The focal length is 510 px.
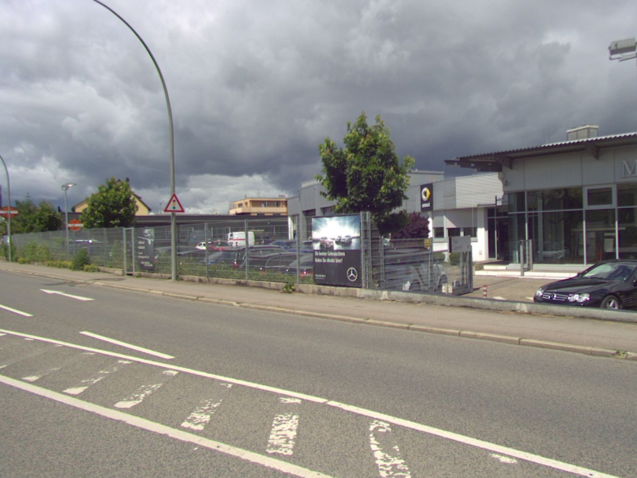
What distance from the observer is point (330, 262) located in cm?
1332

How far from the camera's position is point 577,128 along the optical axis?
24.7 metres

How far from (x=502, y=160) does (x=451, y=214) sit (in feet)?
26.2

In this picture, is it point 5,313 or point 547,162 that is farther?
point 547,162

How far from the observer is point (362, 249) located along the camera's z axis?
12661 mm

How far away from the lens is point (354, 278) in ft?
41.9

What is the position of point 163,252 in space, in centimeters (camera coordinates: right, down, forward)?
(-616, 52, 2058)

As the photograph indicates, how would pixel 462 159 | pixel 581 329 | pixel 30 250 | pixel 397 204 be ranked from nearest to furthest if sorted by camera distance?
pixel 581 329
pixel 397 204
pixel 462 159
pixel 30 250

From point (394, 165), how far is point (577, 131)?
1493cm

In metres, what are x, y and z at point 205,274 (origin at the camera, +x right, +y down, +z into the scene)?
(-3.96, 1.23, 18.11)

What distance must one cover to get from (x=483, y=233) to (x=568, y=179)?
8.05 meters

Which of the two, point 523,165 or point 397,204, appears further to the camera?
point 523,165

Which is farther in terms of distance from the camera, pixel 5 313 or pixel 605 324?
pixel 5 313

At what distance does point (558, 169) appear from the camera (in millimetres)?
20621

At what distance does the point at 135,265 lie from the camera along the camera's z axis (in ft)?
76.8

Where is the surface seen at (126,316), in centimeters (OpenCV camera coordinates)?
(-416, 163, 1126)

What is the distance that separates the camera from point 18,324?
1014cm

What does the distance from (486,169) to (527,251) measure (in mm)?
3975

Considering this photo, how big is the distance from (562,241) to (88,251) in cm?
2563

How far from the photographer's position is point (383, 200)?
1461 centimetres

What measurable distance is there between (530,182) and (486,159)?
217 cm

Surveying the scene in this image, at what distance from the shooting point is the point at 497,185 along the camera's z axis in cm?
2674

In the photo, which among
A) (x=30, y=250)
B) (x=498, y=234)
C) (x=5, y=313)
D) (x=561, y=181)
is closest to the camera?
(x=5, y=313)
